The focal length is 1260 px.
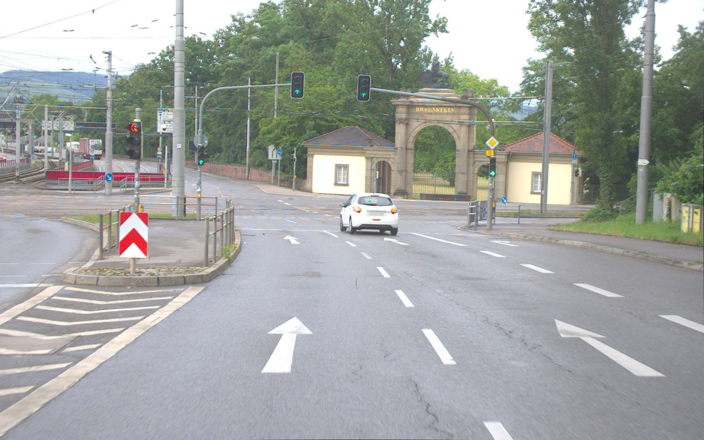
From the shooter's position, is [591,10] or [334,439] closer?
[334,439]

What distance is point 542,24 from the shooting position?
194ft

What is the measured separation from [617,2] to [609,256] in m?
26.7

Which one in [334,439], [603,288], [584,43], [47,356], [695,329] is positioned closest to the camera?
[334,439]

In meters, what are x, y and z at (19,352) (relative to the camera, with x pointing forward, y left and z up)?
(12.34, 3.24, -1.34)

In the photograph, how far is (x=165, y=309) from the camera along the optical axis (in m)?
17.0

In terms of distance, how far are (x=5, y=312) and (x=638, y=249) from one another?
20.5 m

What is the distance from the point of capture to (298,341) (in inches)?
523

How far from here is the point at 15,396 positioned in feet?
31.9

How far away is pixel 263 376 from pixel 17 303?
813 cm

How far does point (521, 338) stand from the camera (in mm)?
14034

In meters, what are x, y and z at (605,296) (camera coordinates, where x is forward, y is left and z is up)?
(19.82, -4.04, -1.26)

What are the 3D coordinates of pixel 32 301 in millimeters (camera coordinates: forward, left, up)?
(18365, 4633, -1243)

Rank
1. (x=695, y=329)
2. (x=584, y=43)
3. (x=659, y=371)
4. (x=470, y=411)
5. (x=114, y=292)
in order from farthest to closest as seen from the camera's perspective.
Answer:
(x=584, y=43), (x=114, y=292), (x=695, y=329), (x=659, y=371), (x=470, y=411)

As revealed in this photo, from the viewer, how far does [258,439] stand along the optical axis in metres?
7.96

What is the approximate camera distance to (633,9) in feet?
178

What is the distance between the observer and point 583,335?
1433 cm

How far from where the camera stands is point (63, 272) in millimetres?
23565

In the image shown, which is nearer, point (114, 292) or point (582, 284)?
point (114, 292)

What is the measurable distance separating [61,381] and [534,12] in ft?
166

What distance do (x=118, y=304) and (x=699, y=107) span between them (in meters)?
47.4

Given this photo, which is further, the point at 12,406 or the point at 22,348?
the point at 22,348

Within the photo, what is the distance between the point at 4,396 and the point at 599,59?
4761 centimetres
